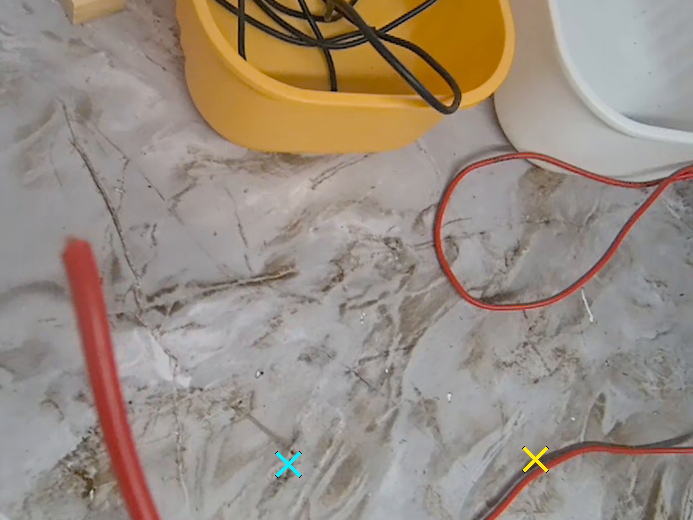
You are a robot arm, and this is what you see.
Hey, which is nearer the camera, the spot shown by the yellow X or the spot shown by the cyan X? spot shown by the cyan X
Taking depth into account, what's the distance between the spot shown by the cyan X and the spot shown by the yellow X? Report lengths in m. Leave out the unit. 0.138
